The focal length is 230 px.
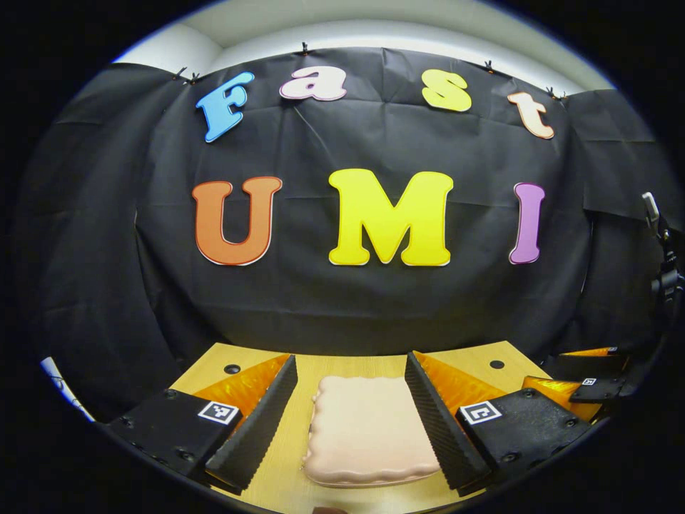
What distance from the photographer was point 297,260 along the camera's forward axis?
24.17 inches

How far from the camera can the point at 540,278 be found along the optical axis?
562 millimetres

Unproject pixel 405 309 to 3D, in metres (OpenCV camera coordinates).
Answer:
(0.179, 0.170, 0.611)

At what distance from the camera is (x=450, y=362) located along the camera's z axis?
22.89 inches

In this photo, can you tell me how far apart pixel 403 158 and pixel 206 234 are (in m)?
0.639

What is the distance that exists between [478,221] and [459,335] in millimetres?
421

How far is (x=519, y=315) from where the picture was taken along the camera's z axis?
0.596 meters

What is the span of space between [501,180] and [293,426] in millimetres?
939

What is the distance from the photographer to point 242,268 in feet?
2.055

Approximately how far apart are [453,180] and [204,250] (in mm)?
782

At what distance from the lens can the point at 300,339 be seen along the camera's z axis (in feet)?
2.137

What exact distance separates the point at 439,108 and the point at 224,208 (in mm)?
767

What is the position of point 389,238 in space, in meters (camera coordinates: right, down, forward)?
(0.124, -0.057, 0.588)

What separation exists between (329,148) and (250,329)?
0.666 metres

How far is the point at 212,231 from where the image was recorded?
61.5cm

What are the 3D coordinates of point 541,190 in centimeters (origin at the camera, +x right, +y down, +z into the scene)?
(66.3, -26.0, 50.9)

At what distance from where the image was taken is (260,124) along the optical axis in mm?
579

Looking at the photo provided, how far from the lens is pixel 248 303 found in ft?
2.091
